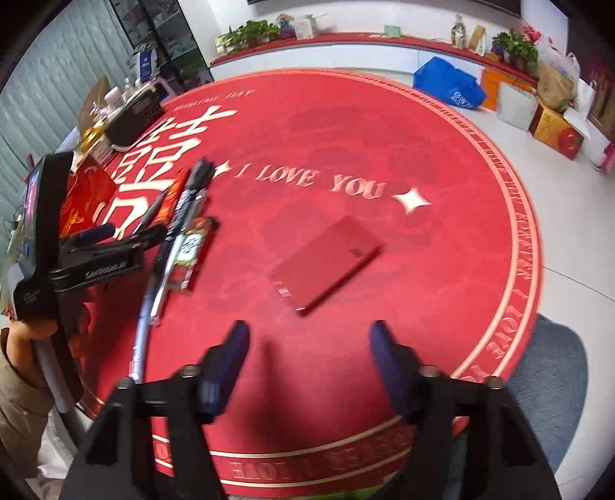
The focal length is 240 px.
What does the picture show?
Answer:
A gripper faces a red table with a flat red box in the middle, pens and small packets to the left, a hand holding another device, and household items in the background.
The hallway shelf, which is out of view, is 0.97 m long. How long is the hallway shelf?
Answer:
The hallway shelf is 0.97 m long.
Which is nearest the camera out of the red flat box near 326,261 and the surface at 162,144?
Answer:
The red flat box near 326,261
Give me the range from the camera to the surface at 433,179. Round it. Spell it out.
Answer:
Eighteen centimetres
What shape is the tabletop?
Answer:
Round
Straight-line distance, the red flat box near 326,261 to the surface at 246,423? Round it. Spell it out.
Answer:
Twelve centimetres
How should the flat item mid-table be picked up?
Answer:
Grip it gently across its narrow sides
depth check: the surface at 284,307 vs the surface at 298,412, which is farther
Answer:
The surface at 284,307
